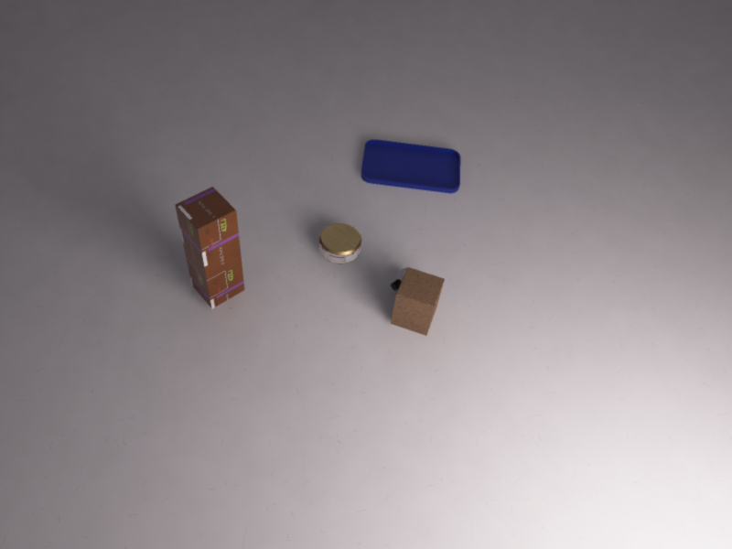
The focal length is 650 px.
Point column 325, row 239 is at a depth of 1.3 meters.
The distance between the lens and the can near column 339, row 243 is 1.3 meters.
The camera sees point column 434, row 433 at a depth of 1.1 meters.
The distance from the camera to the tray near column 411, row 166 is 1.5 meters.
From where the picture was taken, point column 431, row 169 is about 1.5 meters away.
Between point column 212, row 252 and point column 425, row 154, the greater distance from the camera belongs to point column 425, row 154.
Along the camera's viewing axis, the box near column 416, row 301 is 1.1 meters out.
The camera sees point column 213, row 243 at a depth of 1.1 meters.
